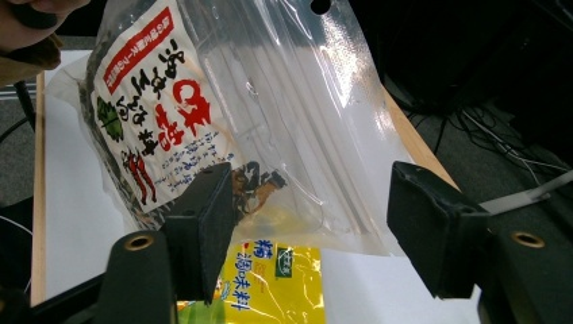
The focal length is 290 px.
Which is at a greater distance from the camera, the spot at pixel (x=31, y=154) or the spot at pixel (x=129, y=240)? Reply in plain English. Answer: the spot at pixel (x=31, y=154)
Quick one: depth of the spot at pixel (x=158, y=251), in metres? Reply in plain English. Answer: The depth is 0.061m.
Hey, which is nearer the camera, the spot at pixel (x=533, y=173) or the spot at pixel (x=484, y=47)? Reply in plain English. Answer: The nearer one is the spot at pixel (x=484, y=47).
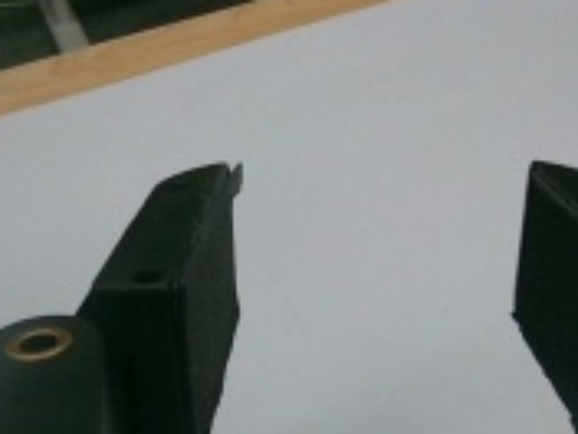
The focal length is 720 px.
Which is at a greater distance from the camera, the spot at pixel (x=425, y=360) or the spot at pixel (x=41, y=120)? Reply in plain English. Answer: the spot at pixel (x=41, y=120)
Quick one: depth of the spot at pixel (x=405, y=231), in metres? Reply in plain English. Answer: The depth is 0.311m.
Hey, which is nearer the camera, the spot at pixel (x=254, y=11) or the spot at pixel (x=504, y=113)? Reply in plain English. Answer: The nearer one is the spot at pixel (x=504, y=113).
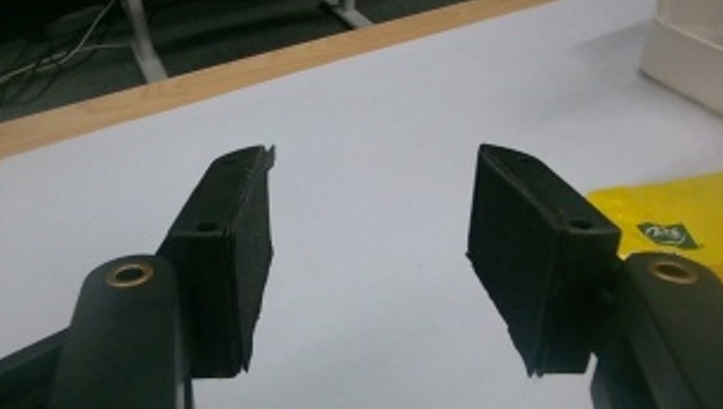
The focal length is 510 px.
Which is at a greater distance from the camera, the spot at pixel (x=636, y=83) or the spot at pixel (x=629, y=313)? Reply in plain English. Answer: the spot at pixel (x=636, y=83)
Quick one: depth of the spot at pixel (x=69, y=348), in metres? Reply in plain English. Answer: The depth is 0.060m.
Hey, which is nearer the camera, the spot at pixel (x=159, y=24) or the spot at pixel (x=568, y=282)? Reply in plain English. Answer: The nearer one is the spot at pixel (x=568, y=282).
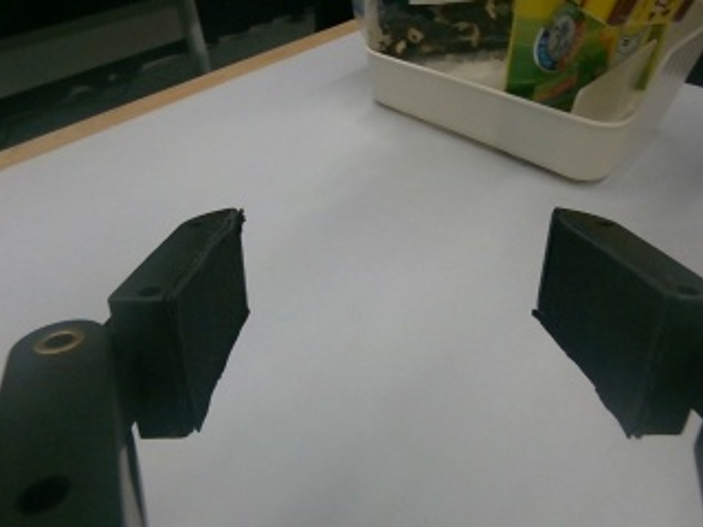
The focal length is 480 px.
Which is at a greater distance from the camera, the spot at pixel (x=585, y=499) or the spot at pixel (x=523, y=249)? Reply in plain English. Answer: the spot at pixel (x=523, y=249)
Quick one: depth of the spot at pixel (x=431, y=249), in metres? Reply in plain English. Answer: The depth is 0.291m.
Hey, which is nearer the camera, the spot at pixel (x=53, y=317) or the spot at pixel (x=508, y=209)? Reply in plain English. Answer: The nearer one is the spot at pixel (x=53, y=317).
